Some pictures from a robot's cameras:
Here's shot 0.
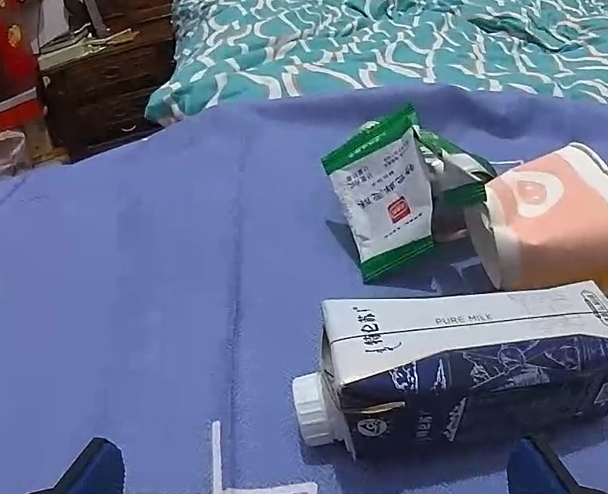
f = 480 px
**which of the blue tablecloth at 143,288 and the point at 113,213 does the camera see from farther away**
the point at 113,213

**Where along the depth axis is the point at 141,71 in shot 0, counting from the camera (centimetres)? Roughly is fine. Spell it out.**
one hundred sixty centimetres

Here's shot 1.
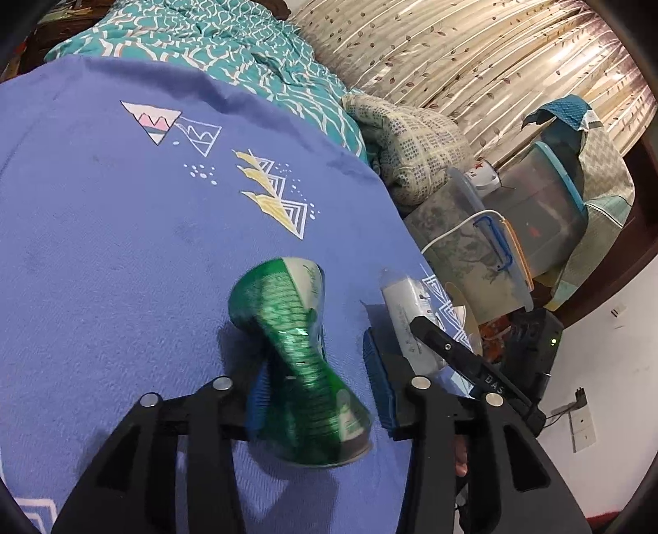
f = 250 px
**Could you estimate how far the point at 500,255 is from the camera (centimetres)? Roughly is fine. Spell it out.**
fifty-three centimetres

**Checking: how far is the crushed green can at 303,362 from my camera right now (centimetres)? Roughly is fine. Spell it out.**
nine centimetres

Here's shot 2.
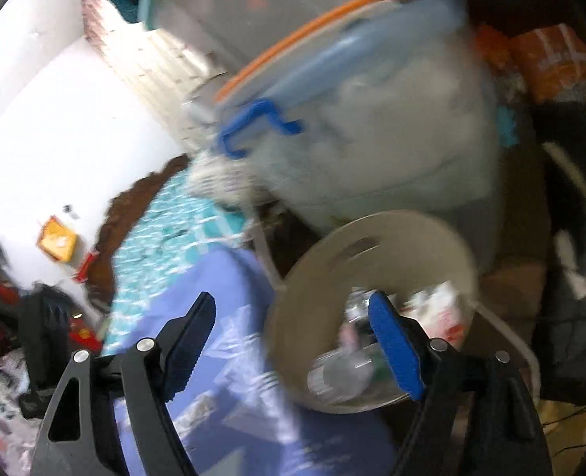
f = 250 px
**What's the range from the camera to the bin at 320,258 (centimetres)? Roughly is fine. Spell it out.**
thirty-one centimetres

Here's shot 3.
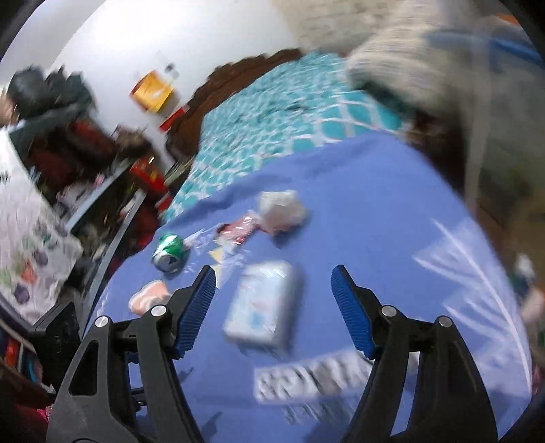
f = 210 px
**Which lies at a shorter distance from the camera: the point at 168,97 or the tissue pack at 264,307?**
the tissue pack at 264,307

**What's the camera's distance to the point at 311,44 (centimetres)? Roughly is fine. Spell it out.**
one hundred fifty-two centimetres

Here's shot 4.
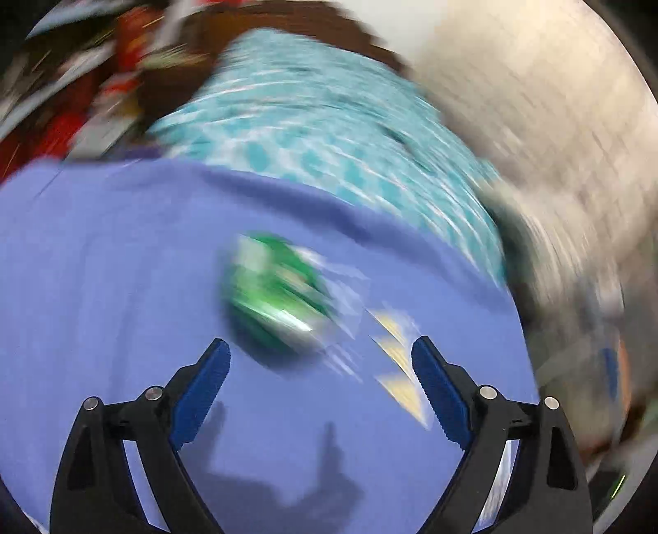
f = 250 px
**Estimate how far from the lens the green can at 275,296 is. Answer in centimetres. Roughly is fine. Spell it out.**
nineteen centimetres

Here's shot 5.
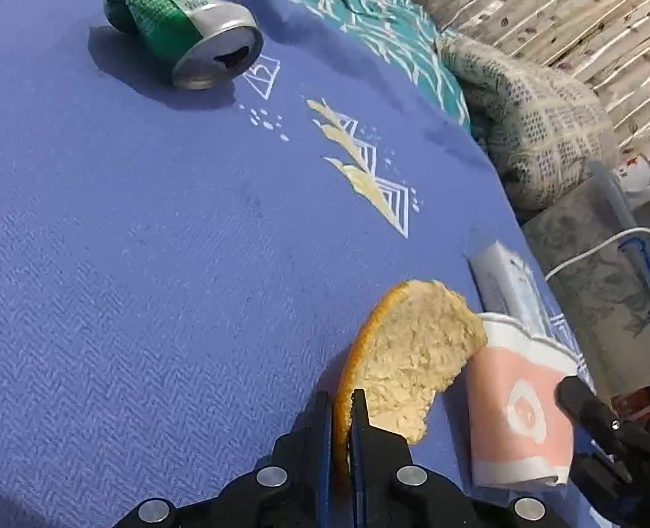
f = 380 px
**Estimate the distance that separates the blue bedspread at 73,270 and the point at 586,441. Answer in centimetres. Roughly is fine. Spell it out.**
twenty-seven centimetres

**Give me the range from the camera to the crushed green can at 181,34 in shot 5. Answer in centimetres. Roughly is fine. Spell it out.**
fifteen centimetres

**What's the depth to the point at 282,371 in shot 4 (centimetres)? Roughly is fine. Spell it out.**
twenty-one centimetres

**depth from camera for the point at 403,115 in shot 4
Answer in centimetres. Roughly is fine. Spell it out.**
one hundred ten centimetres

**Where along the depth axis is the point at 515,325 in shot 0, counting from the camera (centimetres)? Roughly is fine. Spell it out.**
sixteen centimetres

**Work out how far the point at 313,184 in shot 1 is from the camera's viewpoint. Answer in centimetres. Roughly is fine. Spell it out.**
thirty-five centimetres

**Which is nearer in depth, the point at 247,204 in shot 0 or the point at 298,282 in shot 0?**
the point at 298,282 in shot 0

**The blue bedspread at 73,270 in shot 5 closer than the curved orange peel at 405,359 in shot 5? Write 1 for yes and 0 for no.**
1

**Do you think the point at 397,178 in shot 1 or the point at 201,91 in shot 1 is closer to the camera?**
the point at 201,91 in shot 1

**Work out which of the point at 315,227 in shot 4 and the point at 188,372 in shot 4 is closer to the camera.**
the point at 188,372 in shot 4

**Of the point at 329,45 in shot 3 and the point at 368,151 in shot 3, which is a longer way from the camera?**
the point at 329,45 in shot 3

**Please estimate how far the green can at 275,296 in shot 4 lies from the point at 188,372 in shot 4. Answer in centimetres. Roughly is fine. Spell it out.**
eleven centimetres

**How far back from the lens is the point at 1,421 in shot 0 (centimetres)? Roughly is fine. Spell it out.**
twenty centimetres

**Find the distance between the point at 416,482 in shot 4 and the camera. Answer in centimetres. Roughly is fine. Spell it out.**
eighteen centimetres

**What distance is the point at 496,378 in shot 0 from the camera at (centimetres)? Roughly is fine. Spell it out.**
fifteen centimetres

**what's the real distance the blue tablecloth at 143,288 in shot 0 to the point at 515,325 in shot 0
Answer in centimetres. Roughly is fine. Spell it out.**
twenty centimetres

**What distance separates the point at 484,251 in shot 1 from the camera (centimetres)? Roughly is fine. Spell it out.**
fifty-eight centimetres

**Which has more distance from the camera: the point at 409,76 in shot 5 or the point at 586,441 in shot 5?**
the point at 409,76 in shot 5

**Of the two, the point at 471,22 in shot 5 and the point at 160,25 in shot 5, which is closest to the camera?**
the point at 160,25 in shot 5

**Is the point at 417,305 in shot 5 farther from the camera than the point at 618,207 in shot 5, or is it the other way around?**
the point at 618,207 in shot 5

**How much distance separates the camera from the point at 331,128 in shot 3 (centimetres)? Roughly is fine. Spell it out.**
fifty centimetres

